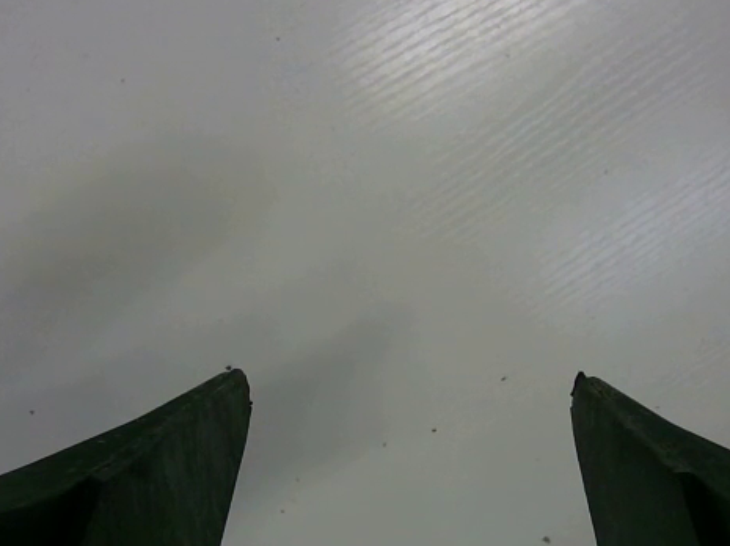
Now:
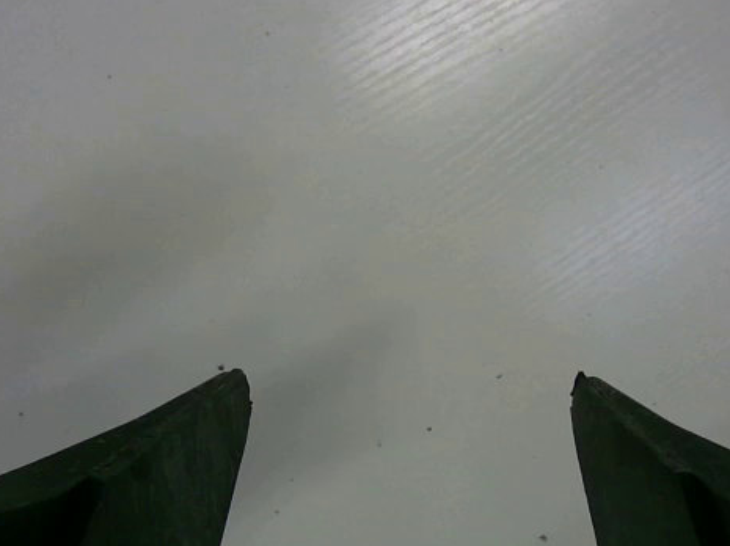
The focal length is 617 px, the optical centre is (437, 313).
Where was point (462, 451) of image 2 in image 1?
[466, 452]
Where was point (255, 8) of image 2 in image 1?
[266, 14]
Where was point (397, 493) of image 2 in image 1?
[402, 493]
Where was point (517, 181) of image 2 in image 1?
[523, 185]
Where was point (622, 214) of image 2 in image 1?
[627, 218]
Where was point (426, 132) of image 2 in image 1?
[433, 136]
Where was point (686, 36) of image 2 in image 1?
[692, 43]
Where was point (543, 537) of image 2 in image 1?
[547, 539]
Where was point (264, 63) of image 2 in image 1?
[274, 67]
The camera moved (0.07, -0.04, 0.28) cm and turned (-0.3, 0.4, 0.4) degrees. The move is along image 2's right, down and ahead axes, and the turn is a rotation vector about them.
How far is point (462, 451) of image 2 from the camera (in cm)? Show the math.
Same point in image 1: (466, 452)
Lens distortion: small
With the camera's turn undone = (466, 452) rotated by (0.3, -0.4, -0.4) degrees = (463, 448)
Disparity in y = 448 - 451 = -3 px, too small to triangulate
Depth ≈ 30.7 cm
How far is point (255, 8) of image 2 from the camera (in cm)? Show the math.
Same point in image 1: (266, 14)
Lens distortion: small
With the camera's turn undone = (266, 14) rotated by (0.3, -0.4, -0.4) degrees = (259, 11)
Disparity in x = 259 - 255 = 4 px, too small to triangulate
Depth ≈ 23.3 cm
